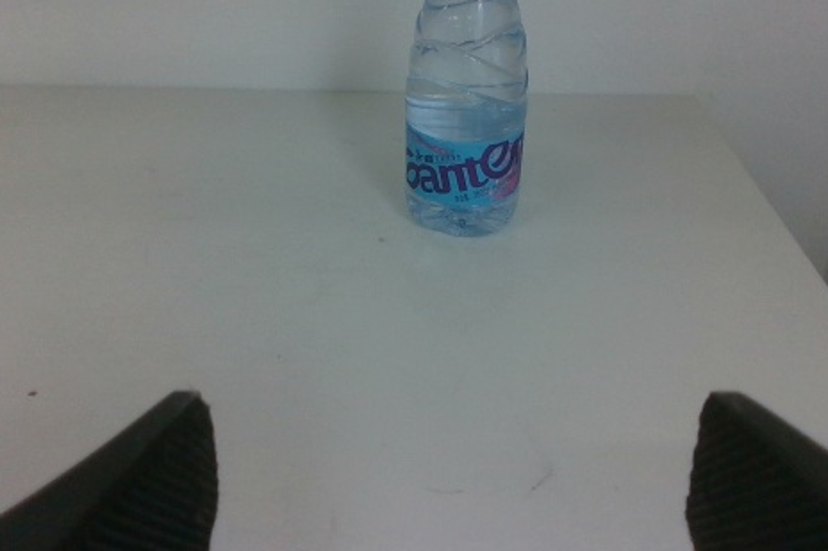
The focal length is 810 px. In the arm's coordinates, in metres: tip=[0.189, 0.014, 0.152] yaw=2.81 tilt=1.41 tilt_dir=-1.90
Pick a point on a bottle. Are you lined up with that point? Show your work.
Bottle: pixel (464, 104)
Going straight down, the gripper lands: below the image
Error right in the image ≈ 0.015 m
Error up in the image ≈ 0.306 m
Image right, in the arm's axes = (cos(yaw), sin(yaw)) = (cos(2.81), sin(2.81)) = (-0.946, 0.326)
Image up, in the arm's axes = (-sin(yaw), cos(yaw)) = (-0.326, -0.946)
Move = error right · image right + error up · image up = 0.015 · (-0.946, 0.326) + 0.306 · (-0.326, -0.946) = (-0.114, -0.285) m
Goal = tip + move = (0.189, 0.014) + (-0.114, -0.285) = (0.075, -0.271) m
Length of the move = √((-0.114)² + (-0.285)²) = 0.307 m
Lined up (within 0.02 m)? 0.307 ≥ 0.02, so no
